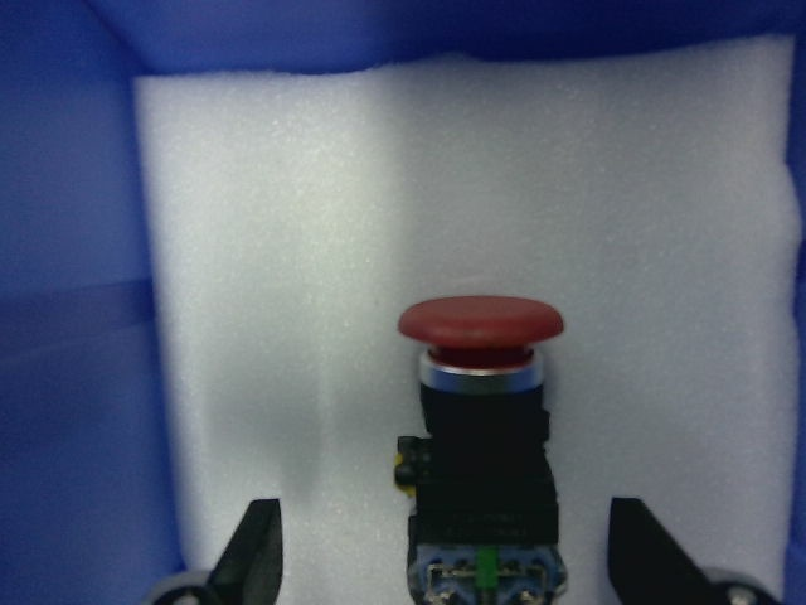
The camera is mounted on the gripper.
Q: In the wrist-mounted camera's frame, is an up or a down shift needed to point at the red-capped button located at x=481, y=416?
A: up
